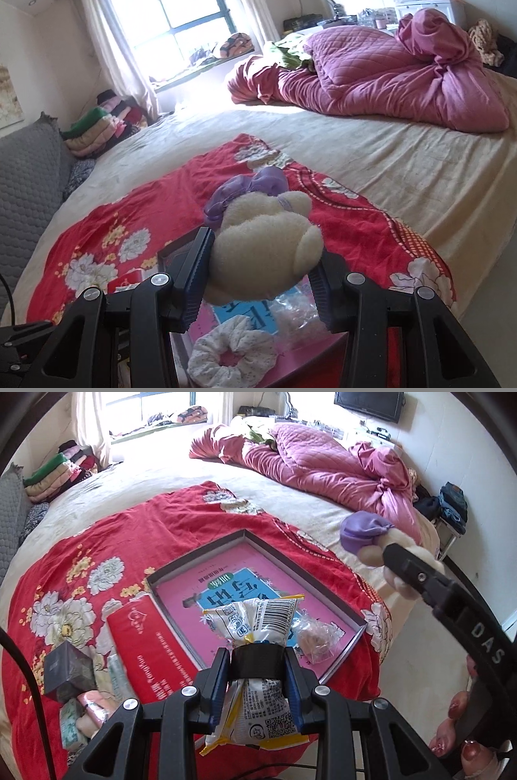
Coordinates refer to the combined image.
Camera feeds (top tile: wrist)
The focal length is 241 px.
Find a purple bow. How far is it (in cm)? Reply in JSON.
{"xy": [244, 189], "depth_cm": 13.8}
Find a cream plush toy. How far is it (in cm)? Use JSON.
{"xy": [265, 247], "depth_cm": 9.2}
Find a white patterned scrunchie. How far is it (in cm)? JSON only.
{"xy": [232, 357], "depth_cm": 21.7}
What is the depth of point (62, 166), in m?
1.295
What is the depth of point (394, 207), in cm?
33.1
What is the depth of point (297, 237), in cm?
9.2
